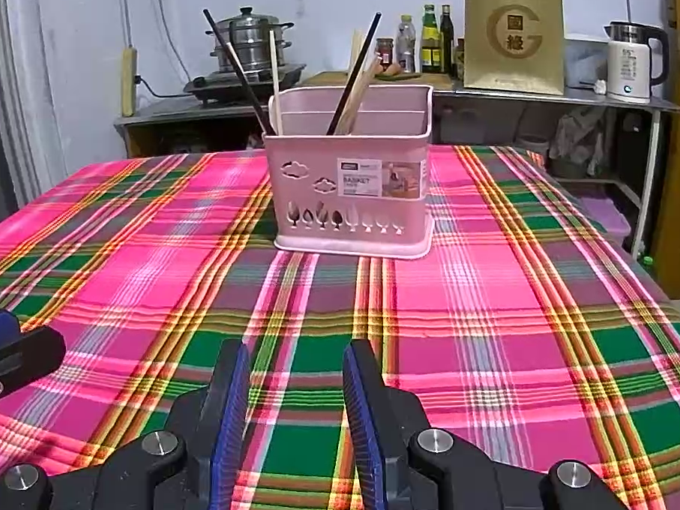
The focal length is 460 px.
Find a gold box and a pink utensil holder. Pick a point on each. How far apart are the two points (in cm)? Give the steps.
Gold box: at (513, 24), depth ≈ 105.3 cm
Pink utensil holder: at (347, 193), depth ≈ 39.6 cm
Difference in the image plane ≈ 77.7 cm
Depth difference = 105.3 − 39.6 = 65.7 cm
Total distance = √(difference in the image plane² + depth difference²) = √(77.7² + 65.7²) = 101.8 cm
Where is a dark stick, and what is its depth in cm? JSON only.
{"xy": [360, 61], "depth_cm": 35.5}
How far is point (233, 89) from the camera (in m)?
1.371
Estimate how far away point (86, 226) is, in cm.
54.0
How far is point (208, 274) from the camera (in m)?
0.401
